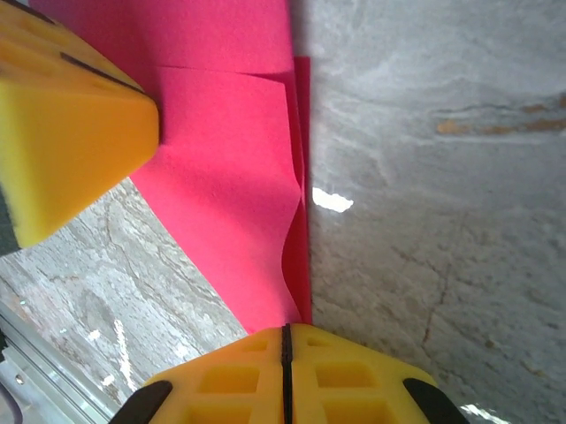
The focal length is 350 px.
Q1. Can you tell how far point 73,167 is from the camera, in inches? A rough figure will do. Leave out the unit.
A1. 3

Q2. What is the Euclidean distance between point 73,167 and point 424,211, in inches? A rough figure will do. Leave out the unit.
A2. 3

Q3. I'd like the distance from the camera to point 37,286. (Unit: inches) A rough figure will do. Leave out the unit.
A3. 8

Q4. How long would a straight line from point 83,133 to point 37,286 be, in inches? A rough figure will do. Leave out the unit.
A4. 7

